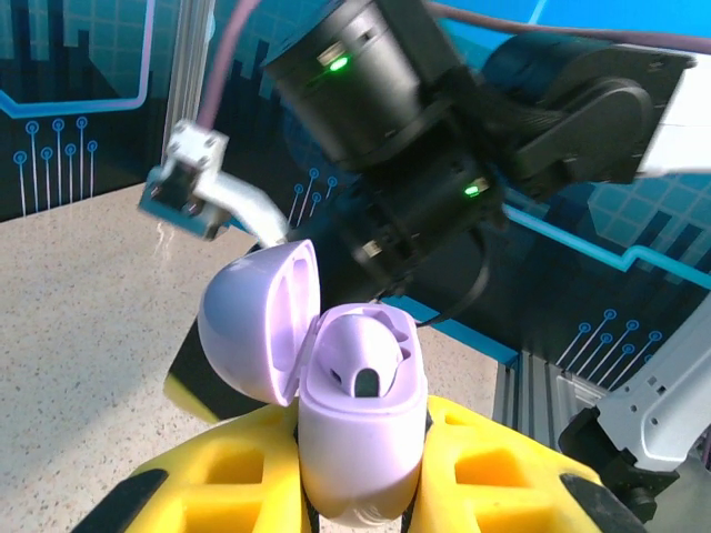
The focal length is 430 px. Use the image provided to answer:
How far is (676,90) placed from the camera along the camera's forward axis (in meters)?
0.185

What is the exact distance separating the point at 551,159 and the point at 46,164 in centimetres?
68.4

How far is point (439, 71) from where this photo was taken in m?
0.181

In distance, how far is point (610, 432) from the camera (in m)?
0.386

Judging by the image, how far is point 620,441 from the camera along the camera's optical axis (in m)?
0.375

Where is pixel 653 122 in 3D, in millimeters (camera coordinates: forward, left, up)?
(190, -132, 63)

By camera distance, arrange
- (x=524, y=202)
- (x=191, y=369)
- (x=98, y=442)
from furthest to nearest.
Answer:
1. (x=524, y=202)
2. (x=98, y=442)
3. (x=191, y=369)

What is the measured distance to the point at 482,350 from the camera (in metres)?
0.722

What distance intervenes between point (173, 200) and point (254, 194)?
0.127 ft

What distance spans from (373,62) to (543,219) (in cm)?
56.1

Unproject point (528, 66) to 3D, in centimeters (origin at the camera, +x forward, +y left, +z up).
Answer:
(18.9, -7.6, 8.8)

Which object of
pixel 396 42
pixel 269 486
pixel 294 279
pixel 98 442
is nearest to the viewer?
pixel 269 486

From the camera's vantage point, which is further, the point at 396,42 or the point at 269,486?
the point at 396,42

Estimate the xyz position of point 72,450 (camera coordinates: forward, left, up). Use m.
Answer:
(0.369, 0.244, -0.159)

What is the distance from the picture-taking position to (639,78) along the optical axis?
7.00 inches

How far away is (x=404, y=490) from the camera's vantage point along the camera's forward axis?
65 mm

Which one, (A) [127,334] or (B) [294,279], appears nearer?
(B) [294,279]

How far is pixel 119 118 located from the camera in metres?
0.687

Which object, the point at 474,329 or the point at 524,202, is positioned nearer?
the point at 524,202

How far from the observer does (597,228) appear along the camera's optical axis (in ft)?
2.081

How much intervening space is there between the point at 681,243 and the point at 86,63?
34.30 inches

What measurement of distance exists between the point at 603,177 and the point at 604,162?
17 millimetres

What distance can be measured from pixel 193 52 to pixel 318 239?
672 mm
